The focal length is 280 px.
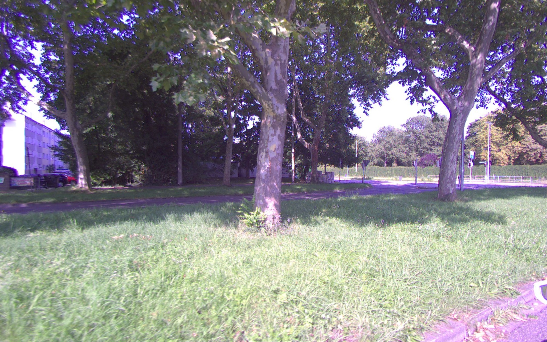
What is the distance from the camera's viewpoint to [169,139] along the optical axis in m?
27.5

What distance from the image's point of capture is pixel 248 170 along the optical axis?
46.2m

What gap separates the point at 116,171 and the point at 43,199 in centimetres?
1135

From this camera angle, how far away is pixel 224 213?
7.27m

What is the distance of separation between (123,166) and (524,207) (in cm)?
2701

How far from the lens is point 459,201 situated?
1068 centimetres

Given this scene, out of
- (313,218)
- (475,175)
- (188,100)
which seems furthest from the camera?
(475,175)

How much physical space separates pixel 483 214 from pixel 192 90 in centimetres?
832

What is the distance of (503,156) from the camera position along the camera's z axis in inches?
2187

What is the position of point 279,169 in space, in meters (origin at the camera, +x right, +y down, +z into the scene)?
(0.09, -0.08, 5.95)

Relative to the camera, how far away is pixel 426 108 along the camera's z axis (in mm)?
12993

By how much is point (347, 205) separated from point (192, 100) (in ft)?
21.3

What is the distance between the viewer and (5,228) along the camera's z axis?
5539 mm

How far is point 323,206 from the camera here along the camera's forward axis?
8.92m

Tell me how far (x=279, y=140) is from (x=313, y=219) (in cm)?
218

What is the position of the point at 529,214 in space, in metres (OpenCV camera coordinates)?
(6.94, 1.09, 7.66)

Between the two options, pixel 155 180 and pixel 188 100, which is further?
pixel 155 180

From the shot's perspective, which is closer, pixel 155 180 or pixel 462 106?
pixel 462 106

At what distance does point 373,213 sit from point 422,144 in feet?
241

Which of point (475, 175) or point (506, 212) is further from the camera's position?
point (475, 175)

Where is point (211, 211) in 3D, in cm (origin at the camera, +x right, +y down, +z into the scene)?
(-177, 102, 778)

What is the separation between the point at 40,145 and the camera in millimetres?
69156

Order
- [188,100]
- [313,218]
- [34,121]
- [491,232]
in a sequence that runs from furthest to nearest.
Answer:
1. [34,121]
2. [313,218]
3. [491,232]
4. [188,100]
